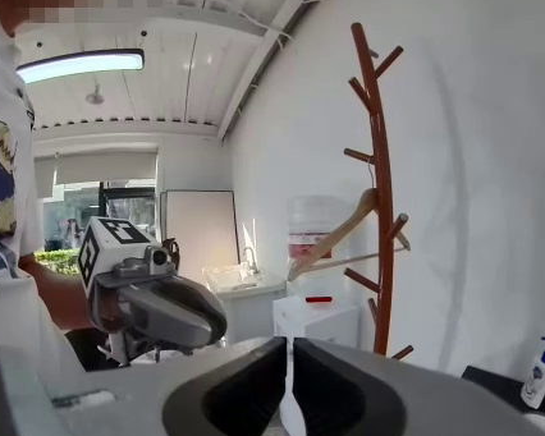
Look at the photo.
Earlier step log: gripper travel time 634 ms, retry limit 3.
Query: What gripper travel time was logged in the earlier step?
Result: The logged gripper travel time was 634 ms.
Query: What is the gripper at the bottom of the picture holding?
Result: Nothing that can be seen
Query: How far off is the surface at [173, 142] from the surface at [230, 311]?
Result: 2.98 m
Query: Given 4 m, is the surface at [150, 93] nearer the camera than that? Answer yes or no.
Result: Yes
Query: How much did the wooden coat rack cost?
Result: I can't tell the coat rack's price from the photo.
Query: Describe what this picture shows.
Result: A wide-angle view of a white room shows a wooden coat rack with a hanger on it, a sink by the wall, a window, and a person at the left next to a device with black-and-white square markers.
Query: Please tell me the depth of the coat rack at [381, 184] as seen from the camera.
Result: 0.37 m
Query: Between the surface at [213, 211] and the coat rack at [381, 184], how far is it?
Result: 2.54 m
